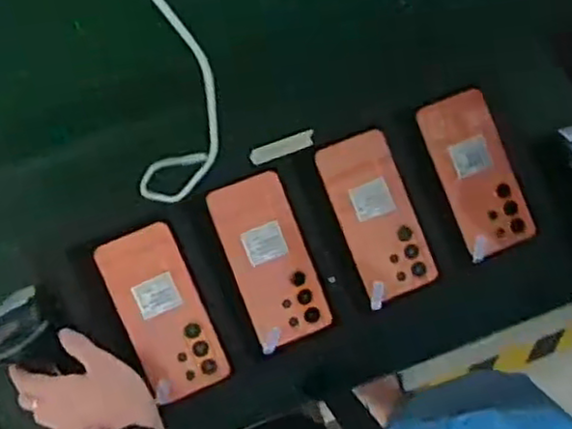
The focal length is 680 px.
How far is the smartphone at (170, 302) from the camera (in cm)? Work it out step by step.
Edges: (127, 234), (197, 392)
Real span parallel to the image plane ≈ 17.1 cm
Span in pixels = √((197 − 127)² + (392 − 234)²) = 173 px
Distance = focal length × real span ÷ span in pixels = 680 × 17.1 ÷ 173 = 67.2 cm
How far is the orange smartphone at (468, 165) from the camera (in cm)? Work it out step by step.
Edges: (446, 97), (506, 248)
Real span parallel to the image plane ≈ 16.9 cm
Span in pixels = √((506 − 446)² + (248 − 97)²) = 162 px
Distance = focal length × real span ÷ span in pixels = 680 × 16.9 ÷ 162 = 70.9 cm
